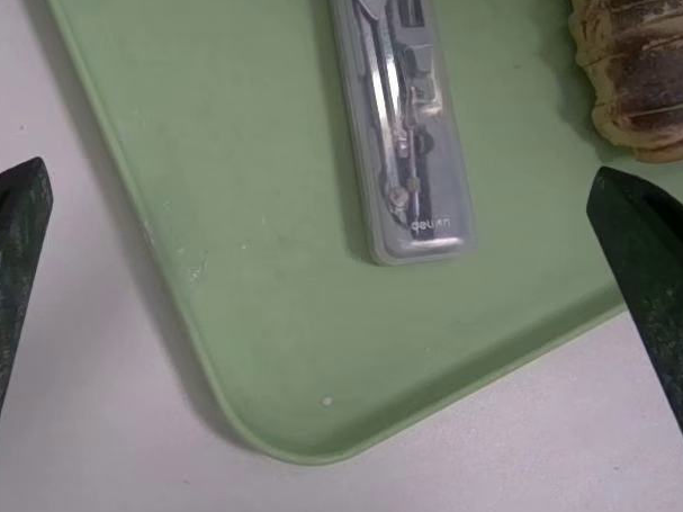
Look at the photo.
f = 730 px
the surface at (398, 132) to the surface at (420, 277) straight line: 51 mm
camera depth of the surface at (17, 88): 224 mm
lens-to-surface at (477, 450) distance: 257 mm
depth at the surface at (497, 473): 259 mm
3D dist the surface at (497, 473) to the surface at (474, 196): 96 mm
the surface at (420, 277) z-depth: 256 mm
